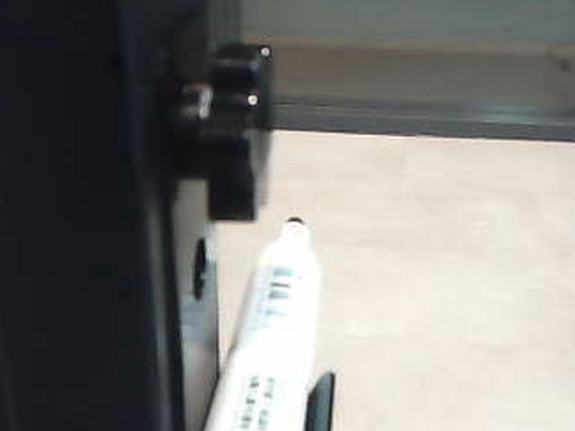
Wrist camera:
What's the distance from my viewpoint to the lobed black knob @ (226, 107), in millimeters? About 95 millimeters.
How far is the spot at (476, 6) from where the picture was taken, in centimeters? About 202.6 centimeters.
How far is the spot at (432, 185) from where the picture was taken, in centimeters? That's 197.8 centimeters.
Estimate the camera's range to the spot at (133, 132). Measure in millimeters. Looks like 86 millimeters.
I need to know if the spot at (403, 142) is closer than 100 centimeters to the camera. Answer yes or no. no
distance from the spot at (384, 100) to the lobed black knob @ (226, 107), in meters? The distance is about 2.111 meters.
